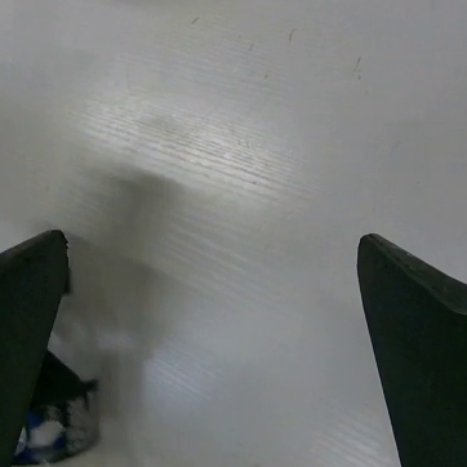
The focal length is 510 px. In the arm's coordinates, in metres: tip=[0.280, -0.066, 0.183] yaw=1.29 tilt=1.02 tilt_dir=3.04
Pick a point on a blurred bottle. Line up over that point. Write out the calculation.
Blurred bottle: pixel (50, 435)
Going straight down, the gripper lands at: (300, 245)
Gap right in the image ≈ -0.138 m
Gap up in the image ≈ -0.111 m
Image right, in the arm's axes = (cos(yaw), sin(yaw)) = (cos(1.29), sin(1.29)) = (0.277, 0.961)
Image up, in the arm's axes = (-sin(yaw), cos(yaw)) = (-0.961, 0.277)
Move = gap right · image right + gap up · image up = -0.138 · (0.277, 0.961) + (-0.111) · (-0.961, 0.277) = (0.068, -0.163) m
New position = tip + move = (0.280, -0.066) + (0.068, -0.163) = (0.348, -0.229) m
Length of the move = √(0.068² + (-0.163)²) = 0.177 m
Lined up already (within 0.02 m)? 0.177 ≥ 0.02, so no
